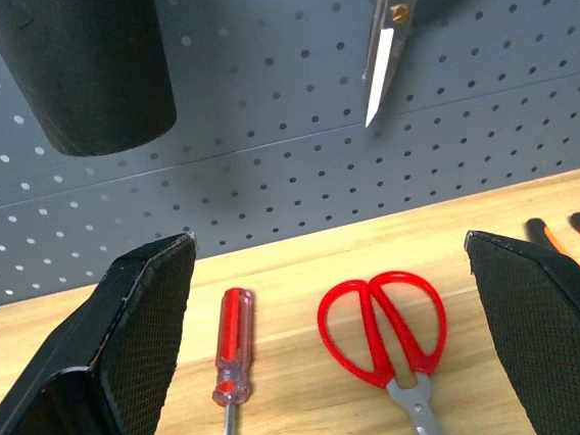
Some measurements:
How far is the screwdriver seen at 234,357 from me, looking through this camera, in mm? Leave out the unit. 266
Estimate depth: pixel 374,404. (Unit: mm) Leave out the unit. 244
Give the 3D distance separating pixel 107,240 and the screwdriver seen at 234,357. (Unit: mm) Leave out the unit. 157
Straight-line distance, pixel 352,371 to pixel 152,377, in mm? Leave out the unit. 207
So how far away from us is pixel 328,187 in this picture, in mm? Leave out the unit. 338
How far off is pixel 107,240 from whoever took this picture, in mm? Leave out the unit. 339
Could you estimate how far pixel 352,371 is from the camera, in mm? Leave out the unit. 257
